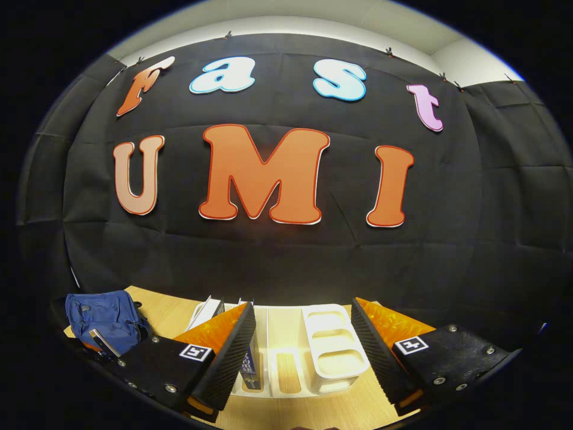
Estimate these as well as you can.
The range from the camera to the books @ [210, 310] is 29 cm.
The segment joining the bookshelf @ [332, 352] and the books @ [210, 310] has a length of 25 cm.
The bookshelf @ [332, 352] appears at a camera distance of 27 cm.
The estimated depth of the spot at pixel [279, 92] from the camera is 51 cm.
In this image, the depth of the spot at pixel [336, 246] is roughly 58 cm.
For the spot at pixel [379, 126] versus the spot at pixel [437, 283], closer to the camera is the spot at pixel [379, 126].
When the spot at pixel [368, 285] and the spot at pixel [184, 163] are compared by distance to the camera, the closer is the spot at pixel [184, 163].
